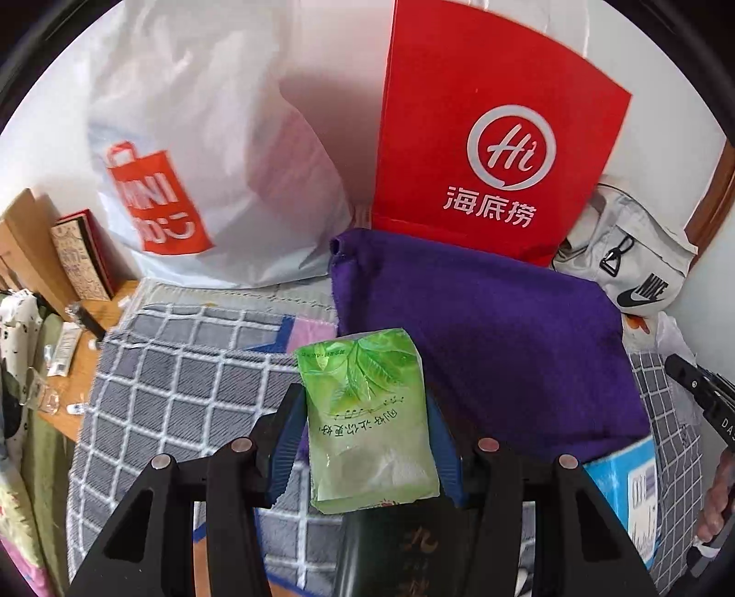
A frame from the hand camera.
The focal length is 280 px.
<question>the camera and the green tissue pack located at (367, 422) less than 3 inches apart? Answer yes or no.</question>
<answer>No.</answer>
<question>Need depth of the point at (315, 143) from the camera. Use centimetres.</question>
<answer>19.2 centimetres.</answer>
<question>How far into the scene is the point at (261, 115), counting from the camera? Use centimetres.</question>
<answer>12.0 centimetres.</answer>
